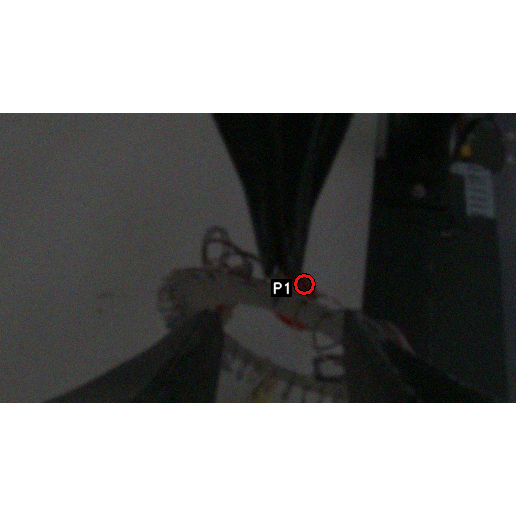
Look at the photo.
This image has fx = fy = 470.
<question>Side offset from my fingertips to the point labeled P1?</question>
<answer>right by 0.009 meters</answer>
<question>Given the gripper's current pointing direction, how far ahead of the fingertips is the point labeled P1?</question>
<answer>0.031 meters</answer>
